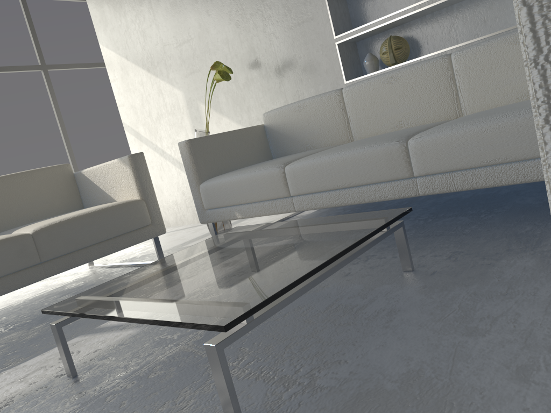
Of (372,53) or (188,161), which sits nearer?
(188,161)

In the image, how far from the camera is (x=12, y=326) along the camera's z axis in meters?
2.00

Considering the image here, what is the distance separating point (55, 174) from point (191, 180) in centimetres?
85

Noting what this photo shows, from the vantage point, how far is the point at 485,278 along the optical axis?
121 cm

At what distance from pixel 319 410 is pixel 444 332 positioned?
33cm

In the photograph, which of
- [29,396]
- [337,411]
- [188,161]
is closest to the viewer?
[337,411]

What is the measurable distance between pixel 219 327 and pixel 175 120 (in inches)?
121

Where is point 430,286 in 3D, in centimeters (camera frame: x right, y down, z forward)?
(41, 21, 125)

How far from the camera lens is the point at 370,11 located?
271 centimetres

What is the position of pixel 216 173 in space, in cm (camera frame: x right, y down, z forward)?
(-31, -17, 251)

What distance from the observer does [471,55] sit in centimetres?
202

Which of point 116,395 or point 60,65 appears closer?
point 116,395

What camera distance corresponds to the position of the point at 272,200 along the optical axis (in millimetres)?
2146

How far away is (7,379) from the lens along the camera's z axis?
138cm

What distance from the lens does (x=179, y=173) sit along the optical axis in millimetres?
3801

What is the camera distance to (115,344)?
1433 mm

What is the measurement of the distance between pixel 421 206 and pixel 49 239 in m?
1.68

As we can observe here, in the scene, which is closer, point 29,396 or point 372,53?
point 29,396

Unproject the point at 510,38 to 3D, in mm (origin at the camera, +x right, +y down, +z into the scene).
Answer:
(942, -673, 1909)

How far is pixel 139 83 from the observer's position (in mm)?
3821

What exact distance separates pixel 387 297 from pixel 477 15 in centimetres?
178

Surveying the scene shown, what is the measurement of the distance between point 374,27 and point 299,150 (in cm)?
76

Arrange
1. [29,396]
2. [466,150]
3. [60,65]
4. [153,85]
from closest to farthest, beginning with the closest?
[29,396] < [466,150] < [153,85] < [60,65]
